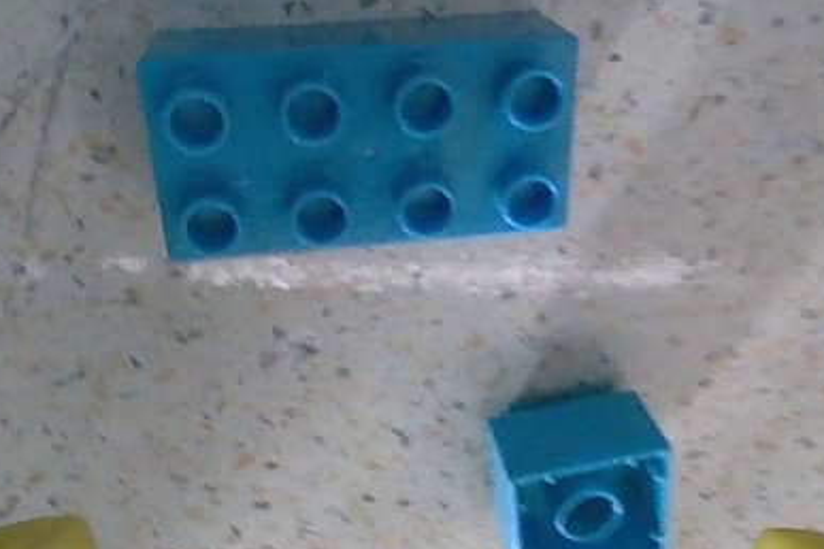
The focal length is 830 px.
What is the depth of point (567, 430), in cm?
16.3
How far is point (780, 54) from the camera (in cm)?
14.7
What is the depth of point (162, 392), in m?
0.16
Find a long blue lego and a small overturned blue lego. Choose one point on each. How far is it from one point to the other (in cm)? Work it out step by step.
Long blue lego: pixel (360, 137), depth ~ 12.2 cm
Small overturned blue lego: pixel (580, 492), depth ~ 15.9 cm
Gap across the image ~ 7.4 cm
Depth gap = 15.9 - 12.2 = 3.7 cm
Distance = sqrt(gap across the image**2 + depth gap**2) = sqrt(7.4**2 + 3.7**2) = 8.3 cm
